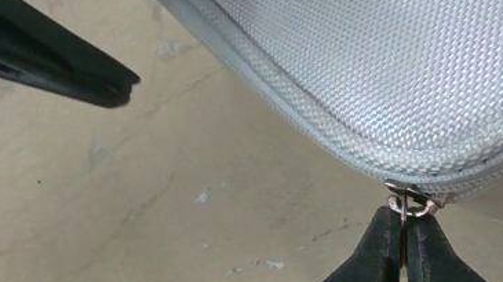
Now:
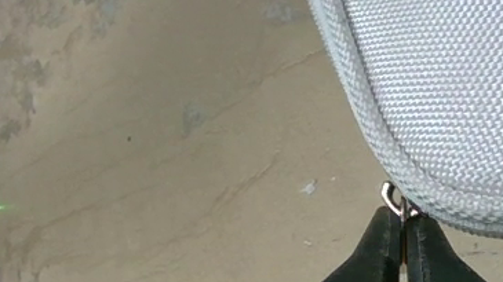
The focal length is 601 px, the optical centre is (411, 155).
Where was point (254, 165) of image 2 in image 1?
[154, 185]
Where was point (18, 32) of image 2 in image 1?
out of view
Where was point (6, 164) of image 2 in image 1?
out of view
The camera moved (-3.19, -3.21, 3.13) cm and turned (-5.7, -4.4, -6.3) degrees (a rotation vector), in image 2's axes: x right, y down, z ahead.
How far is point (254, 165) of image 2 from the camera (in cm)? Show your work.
Same point in image 1: (154, 185)
Lens distortion: small
Corrected for the turn = (154, 185) rotated by (5.7, 4.4, 6.3) degrees = (208, 100)
Parallax in y = 100 − 165 = -65 px
Pixels from centre = 100 − 155 = -55 px
Depth = (focal length × move down − pixels from centre × move ahead) / parallax = (601 × (-3.21) − (-55) × 3.13) / (-65) = (-1929.21 − (-172.15)) / (-65) = -1757.06 / (-65) = 27.0 cm
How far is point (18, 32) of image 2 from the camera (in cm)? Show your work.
Same point in image 1: out of view, so can't triangulate
Estimated depth ≈ 39.6 cm
